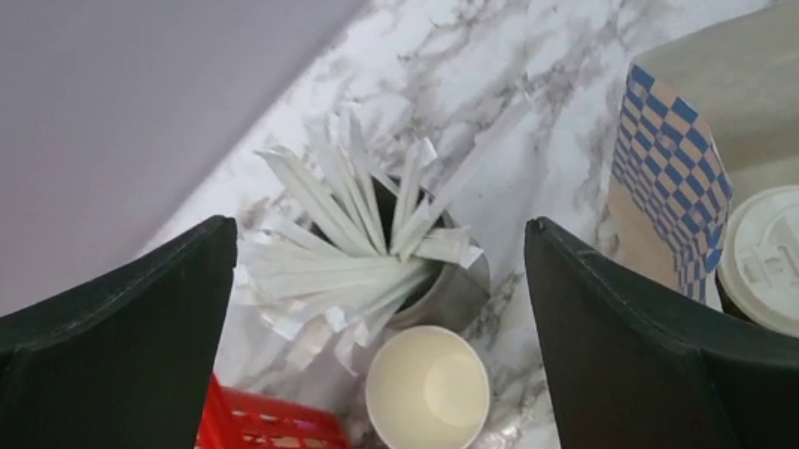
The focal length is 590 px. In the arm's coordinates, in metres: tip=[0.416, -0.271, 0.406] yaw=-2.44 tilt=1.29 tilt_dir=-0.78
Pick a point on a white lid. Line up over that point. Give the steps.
White lid: at (798, 261)
Where the gripper would land: (527, 348)
Gap right in the image ≈ 0.171 m
Gap up in the image ≈ 0.031 m
Image right, in the arm's axes = (cos(yaw), sin(yaw)) = (cos(-2.44), sin(-2.44)) = (-0.764, -0.645)
Image up, in the arm's axes = (-sin(yaw), cos(yaw)) = (0.645, -0.764)
Move = gap right × image right + gap up × image up = 0.171 × (-0.764, -0.645) + 0.031 × (0.645, -0.764) = (-0.111, -0.134) m
Target = tip + move = (0.416, -0.271) + (-0.111, -0.134) = (0.305, -0.405) m
Distance to move = √((-0.111)² + (-0.134)²) = 0.174 m
Lined up to begin with (within 0.02 m)? 0.174 ≥ 0.02, so no
